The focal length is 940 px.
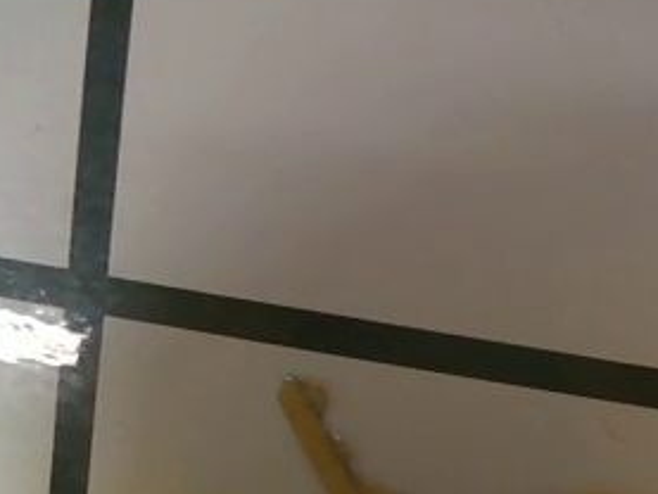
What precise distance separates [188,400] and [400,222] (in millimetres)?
27

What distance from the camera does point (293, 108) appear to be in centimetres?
8.4

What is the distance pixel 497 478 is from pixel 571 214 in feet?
0.087

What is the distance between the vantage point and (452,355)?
0.088 meters

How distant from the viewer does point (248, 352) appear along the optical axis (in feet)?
0.297

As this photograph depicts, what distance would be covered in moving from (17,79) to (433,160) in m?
0.039

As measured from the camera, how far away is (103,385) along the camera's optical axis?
93mm

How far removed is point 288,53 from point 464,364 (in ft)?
0.108

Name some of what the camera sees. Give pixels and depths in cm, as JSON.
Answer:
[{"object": "key", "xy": [321, 454], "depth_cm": 9.2}]

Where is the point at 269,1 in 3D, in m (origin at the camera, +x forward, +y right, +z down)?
(0.082, -0.005, -0.022)

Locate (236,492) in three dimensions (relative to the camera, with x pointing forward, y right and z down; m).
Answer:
(0.094, -0.009, 0.024)

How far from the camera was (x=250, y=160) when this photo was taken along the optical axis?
8.6 cm

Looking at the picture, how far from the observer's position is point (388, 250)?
0.087 m

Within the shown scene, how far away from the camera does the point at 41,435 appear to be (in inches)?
3.75

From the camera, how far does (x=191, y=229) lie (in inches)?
3.48
